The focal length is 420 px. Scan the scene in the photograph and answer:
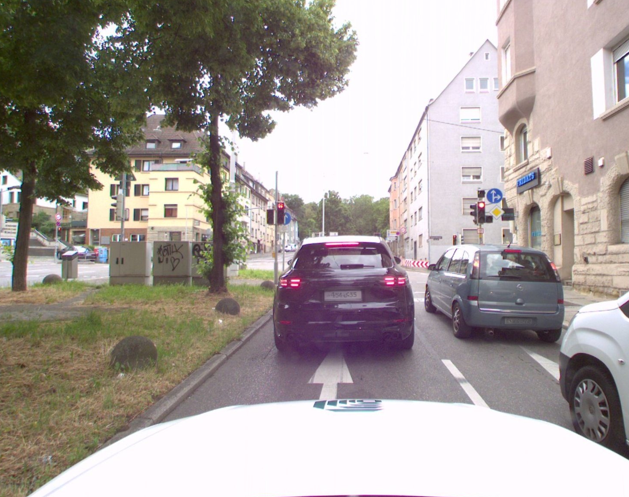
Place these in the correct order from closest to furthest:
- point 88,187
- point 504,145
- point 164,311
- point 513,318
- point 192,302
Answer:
point 513,318 → point 164,311 → point 192,302 → point 88,187 → point 504,145

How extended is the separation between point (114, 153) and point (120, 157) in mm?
375

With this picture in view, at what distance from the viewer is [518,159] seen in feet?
54.6

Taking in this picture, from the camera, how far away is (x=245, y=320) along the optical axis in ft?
24.2

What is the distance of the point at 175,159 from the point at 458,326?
4998 centimetres

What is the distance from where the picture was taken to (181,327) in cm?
651

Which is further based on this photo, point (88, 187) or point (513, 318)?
point (88, 187)

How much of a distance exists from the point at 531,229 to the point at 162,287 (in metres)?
13.4

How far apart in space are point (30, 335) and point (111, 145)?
22.3 feet

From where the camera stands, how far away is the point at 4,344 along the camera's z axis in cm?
472

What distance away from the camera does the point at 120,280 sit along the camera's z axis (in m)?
13.2

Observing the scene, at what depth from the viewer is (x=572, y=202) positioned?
41.8ft

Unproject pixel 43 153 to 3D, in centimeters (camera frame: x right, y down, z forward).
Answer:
(-642, -224, 1043)

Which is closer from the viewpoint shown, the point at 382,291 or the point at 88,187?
the point at 382,291

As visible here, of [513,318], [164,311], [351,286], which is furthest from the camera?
[164,311]

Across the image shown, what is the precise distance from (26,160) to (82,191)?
1.30m

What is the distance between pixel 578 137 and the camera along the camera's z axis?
39.1 feet

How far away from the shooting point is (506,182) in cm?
1761

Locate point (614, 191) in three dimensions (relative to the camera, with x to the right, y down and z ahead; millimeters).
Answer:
(7879, -1470, 10452)

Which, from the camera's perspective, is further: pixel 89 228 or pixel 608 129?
pixel 89 228

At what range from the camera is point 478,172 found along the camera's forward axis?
117 ft

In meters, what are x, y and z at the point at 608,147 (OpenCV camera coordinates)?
(7.77, -2.64, 10.47)

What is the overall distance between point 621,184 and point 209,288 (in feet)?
36.0
